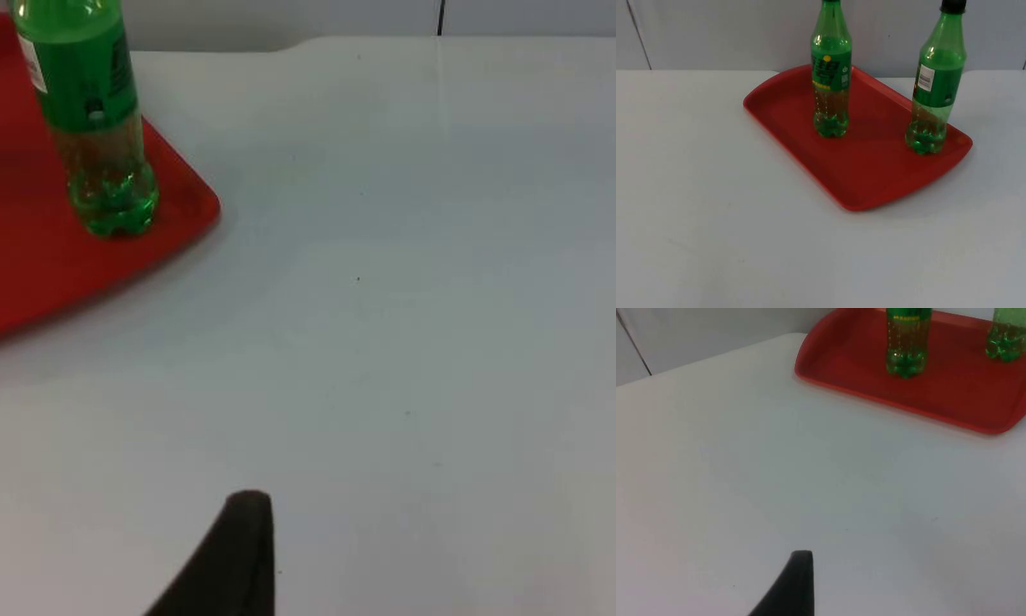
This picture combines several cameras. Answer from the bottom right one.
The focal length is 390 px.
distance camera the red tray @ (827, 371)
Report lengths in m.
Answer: That's 0.655 m.
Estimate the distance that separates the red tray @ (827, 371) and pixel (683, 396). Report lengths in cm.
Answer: Straight line: 24.4 cm.
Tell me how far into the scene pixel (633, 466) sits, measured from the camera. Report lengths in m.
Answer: Roughly 0.564 m.
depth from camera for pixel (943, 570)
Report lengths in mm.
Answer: Roughly 415 mm.
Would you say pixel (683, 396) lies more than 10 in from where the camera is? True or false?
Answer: True.
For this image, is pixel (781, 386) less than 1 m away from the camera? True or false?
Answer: True.
